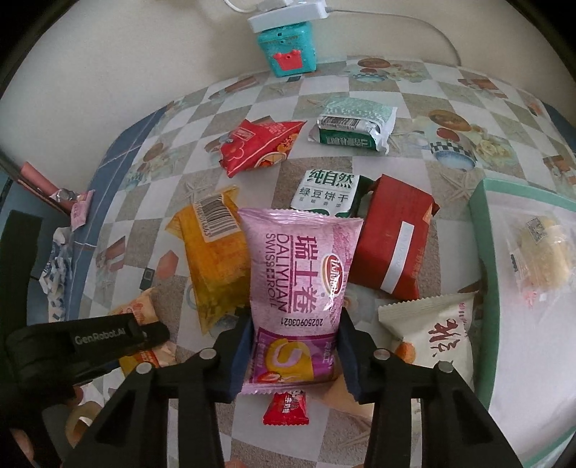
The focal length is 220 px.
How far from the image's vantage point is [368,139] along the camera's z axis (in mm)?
159

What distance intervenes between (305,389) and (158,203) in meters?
0.253

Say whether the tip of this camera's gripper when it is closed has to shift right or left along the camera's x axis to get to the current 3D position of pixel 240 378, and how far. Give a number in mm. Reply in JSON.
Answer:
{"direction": "left", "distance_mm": 21}

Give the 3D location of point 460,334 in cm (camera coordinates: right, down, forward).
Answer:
(9.7, 4.7, 9.4)

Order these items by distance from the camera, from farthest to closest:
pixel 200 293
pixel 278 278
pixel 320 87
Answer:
1. pixel 320 87
2. pixel 200 293
3. pixel 278 278

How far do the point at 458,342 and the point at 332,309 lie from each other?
81 mm

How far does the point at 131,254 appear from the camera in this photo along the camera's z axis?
0.715ft

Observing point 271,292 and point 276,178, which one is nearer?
point 271,292

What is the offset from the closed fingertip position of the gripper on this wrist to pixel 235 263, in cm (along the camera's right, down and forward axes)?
(-3.5, -3.1, 0.0)

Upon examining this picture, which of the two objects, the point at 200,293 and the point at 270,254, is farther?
the point at 200,293

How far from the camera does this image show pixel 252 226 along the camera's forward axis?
0.096 m

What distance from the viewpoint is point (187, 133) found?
0.921ft

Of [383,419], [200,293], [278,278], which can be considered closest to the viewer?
[383,419]

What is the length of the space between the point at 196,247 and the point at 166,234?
106mm

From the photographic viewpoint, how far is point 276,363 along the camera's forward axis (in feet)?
0.317

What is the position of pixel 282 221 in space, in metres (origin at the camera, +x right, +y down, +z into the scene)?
(-0.004, -0.014, 0.098)

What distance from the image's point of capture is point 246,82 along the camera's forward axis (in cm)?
30.0

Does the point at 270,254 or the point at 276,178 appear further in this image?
the point at 276,178

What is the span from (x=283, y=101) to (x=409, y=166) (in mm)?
185

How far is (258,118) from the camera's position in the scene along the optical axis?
23.8 cm

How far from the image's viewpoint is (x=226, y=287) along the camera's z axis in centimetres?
12.5

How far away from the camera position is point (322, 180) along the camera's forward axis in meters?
0.148

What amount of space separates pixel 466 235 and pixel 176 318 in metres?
0.247

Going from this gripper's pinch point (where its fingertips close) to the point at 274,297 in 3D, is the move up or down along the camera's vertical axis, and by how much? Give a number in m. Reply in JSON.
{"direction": "up", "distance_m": 0.018}

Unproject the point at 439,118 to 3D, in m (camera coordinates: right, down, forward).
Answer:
(0.164, -0.150, 0.170)

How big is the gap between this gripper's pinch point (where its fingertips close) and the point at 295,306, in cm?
3.9

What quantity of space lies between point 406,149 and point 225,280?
185 mm
